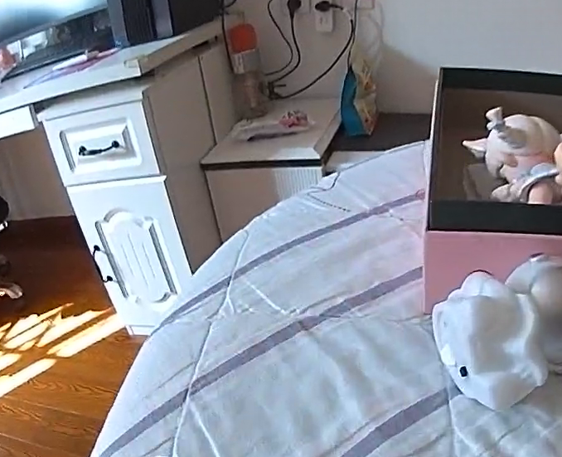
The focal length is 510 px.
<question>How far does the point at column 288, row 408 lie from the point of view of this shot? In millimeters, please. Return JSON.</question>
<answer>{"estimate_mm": 192}</answer>
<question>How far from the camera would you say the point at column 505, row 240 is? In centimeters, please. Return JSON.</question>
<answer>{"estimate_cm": 19.9}</answer>
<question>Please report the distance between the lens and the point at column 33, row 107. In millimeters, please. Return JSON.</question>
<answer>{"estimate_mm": 1074}</answer>
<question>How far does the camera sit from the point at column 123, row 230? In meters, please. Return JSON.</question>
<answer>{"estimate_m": 1.187}</answer>
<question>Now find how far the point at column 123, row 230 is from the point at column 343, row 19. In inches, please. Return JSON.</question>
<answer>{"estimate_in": 30.7}</answer>
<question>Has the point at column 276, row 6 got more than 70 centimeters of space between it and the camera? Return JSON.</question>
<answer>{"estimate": true}</answer>
